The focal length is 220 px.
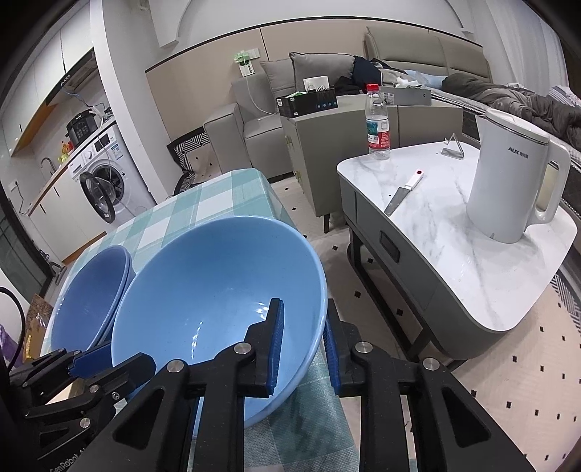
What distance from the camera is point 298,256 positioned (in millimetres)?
156

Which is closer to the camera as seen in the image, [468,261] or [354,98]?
[468,261]

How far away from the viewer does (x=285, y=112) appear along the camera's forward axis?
647mm

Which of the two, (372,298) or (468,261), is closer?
(468,261)

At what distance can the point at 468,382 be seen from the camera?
0.42 meters

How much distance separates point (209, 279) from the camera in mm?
198

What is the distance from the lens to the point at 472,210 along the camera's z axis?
0.35m

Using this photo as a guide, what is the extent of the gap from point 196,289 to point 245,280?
0.05m

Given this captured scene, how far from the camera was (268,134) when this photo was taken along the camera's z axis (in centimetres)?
111.6

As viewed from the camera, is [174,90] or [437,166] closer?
[437,166]

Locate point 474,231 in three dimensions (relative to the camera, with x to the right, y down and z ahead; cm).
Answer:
(33.6, -3.9, 33.4)

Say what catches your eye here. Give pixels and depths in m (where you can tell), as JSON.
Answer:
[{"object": "marble-topped coffee table", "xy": [454, 232], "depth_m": 0.343}, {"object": "water bottle", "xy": [378, 123]}, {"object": "beige sofa", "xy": [261, 120], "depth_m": 1.360}, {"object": "white electric kettle", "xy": [516, 182]}, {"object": "knife", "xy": [401, 192], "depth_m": 0.449}, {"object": "front-loading washing machine", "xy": [105, 178]}]

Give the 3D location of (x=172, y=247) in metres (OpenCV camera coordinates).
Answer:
(-0.118, -0.004, 0.181)

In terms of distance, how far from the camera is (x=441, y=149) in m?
0.60

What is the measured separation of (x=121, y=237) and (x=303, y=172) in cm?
63.0

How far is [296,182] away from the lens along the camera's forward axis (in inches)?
52.19

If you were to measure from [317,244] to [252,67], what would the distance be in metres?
1.58

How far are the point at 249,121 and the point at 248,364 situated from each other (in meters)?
1.74
